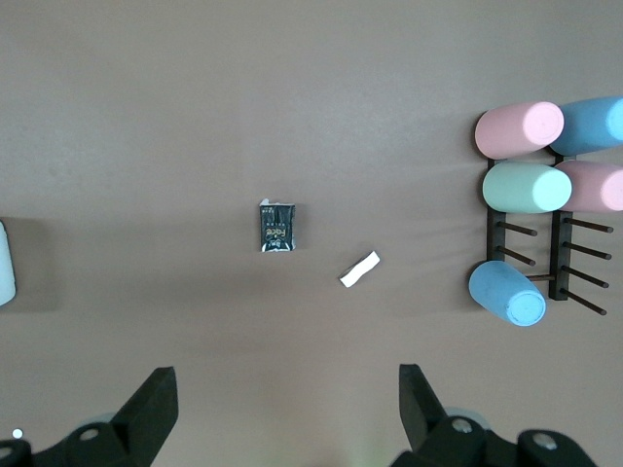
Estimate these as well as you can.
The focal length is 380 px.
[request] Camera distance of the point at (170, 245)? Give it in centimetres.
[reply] 60.7
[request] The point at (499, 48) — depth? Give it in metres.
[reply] 0.552
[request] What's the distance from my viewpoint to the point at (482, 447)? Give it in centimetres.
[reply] 9.6
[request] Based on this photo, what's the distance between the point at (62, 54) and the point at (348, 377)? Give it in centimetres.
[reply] 67.9
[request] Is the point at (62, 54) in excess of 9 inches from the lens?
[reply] yes
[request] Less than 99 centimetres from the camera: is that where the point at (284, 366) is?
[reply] yes
